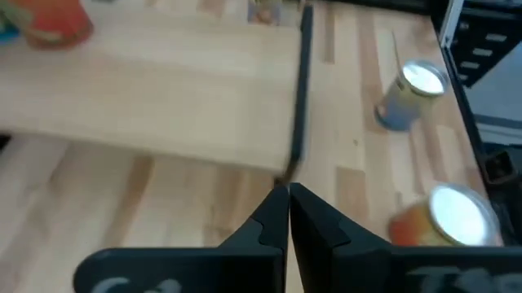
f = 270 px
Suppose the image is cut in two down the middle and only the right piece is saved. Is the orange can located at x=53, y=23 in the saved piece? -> no
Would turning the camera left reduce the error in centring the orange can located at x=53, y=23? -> yes
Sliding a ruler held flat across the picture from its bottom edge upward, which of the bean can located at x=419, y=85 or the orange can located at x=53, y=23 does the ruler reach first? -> the bean can
